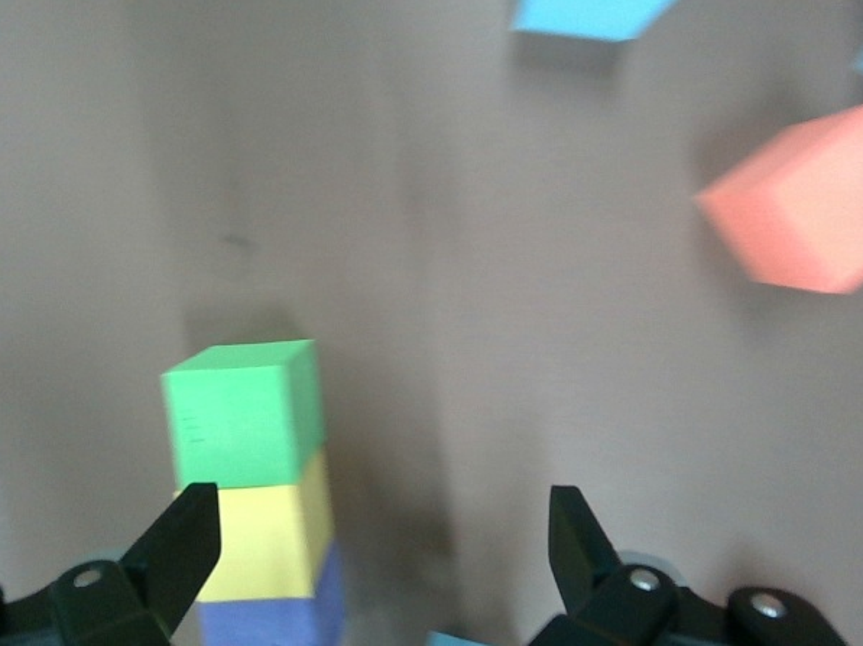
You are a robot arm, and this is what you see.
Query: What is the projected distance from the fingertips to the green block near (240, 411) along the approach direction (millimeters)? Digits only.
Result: 110
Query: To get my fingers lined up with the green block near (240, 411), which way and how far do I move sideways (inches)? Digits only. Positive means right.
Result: -3.0
